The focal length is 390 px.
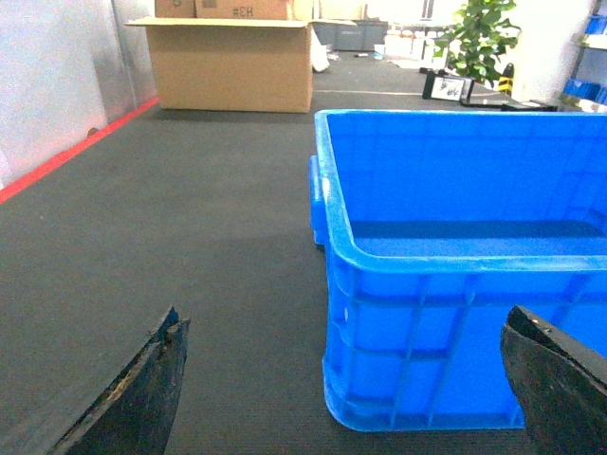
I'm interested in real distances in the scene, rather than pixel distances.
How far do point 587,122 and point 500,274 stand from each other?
40.8 centimetres

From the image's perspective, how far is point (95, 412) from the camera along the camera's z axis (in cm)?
7.1

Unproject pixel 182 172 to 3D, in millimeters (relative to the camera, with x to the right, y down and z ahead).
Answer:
(-255, -126, 753)

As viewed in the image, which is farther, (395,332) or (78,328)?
(78,328)

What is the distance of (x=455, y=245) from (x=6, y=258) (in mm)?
589

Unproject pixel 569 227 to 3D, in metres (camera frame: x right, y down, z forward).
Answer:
(0.373, -0.013, 0.554)

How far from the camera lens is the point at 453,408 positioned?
0.288 m

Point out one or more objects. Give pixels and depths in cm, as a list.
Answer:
- box [446,360]: 25.3 cm

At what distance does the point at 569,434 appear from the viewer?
8.2 cm

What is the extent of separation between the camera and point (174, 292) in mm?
440

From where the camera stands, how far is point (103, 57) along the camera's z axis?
1003 millimetres

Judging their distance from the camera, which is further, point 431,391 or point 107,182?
point 107,182

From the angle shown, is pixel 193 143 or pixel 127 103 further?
pixel 127 103

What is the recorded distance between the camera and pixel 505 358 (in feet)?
0.341

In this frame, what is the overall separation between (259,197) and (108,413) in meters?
0.601

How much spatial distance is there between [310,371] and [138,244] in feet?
1.042

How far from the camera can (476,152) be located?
507 mm

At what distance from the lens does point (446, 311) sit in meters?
0.231
